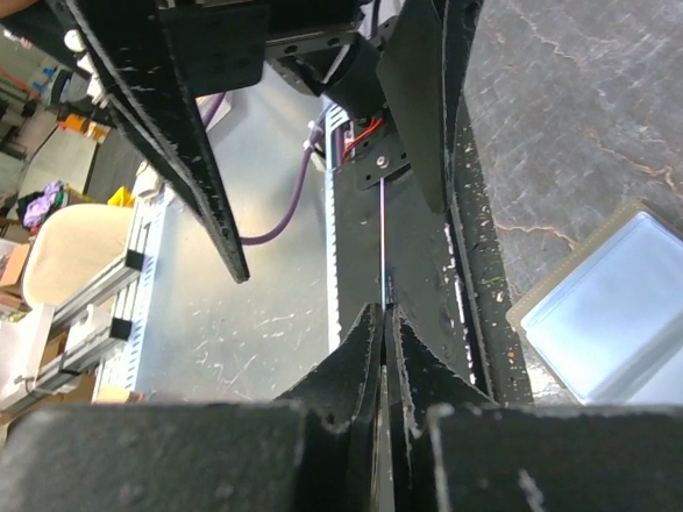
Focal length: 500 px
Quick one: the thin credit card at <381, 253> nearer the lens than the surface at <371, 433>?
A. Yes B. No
B
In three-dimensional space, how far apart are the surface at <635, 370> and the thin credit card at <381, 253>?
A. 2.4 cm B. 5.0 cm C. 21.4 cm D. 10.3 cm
C
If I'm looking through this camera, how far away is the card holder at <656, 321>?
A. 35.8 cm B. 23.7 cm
B
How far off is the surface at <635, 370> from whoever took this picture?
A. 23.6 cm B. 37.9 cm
A
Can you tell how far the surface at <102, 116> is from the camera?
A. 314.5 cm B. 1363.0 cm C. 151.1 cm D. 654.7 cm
C
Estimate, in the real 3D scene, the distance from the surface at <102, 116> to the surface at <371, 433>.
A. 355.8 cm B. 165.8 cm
B
